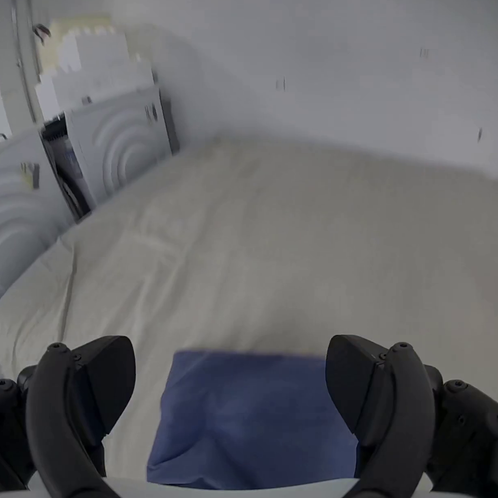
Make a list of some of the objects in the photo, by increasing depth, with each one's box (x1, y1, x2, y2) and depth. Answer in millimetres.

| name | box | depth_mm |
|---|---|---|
| white foam block | [35, 60, 154, 120] | 585 |
| white washing machine | [65, 86, 175, 209] | 843 |

